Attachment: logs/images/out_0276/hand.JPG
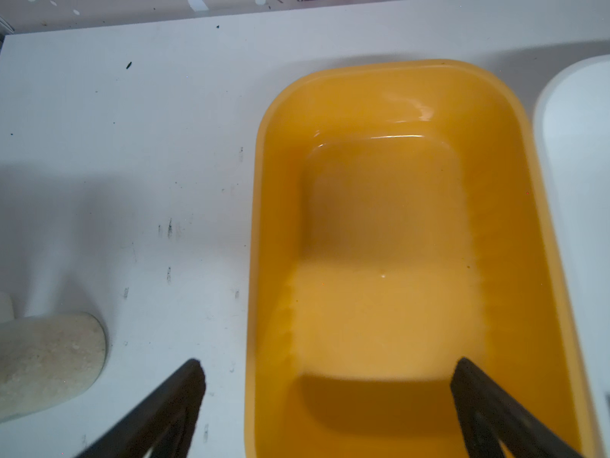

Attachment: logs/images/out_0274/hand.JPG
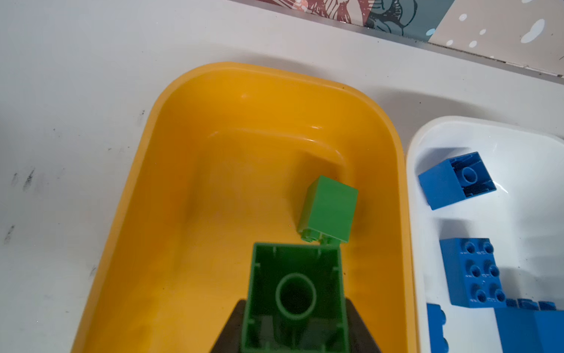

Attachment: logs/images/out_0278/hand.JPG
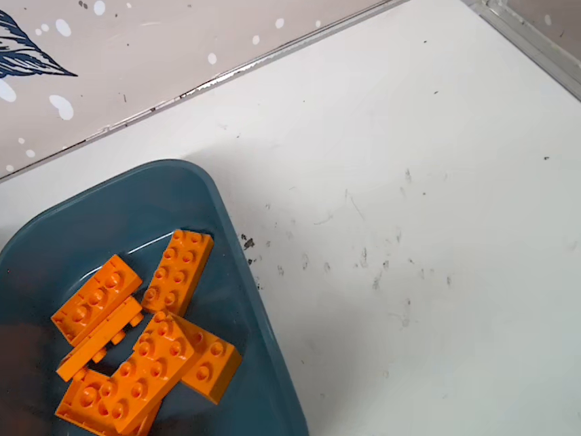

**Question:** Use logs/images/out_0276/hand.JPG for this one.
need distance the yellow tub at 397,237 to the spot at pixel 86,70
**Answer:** 14.1 inches

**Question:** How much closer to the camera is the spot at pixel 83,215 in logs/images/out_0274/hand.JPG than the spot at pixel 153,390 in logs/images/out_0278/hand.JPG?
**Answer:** 2.6 inches

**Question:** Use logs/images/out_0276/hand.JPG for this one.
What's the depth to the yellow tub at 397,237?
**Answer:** 7.8 inches

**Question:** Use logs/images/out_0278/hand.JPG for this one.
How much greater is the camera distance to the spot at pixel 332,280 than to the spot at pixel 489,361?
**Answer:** 1.9 inches

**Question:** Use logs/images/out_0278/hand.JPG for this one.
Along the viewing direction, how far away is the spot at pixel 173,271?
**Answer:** 12.9 inches

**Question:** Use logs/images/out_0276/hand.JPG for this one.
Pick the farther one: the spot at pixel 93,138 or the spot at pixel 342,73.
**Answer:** The spot at pixel 93,138

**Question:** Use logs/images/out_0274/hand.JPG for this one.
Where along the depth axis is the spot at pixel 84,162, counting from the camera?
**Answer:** 8.1 inches

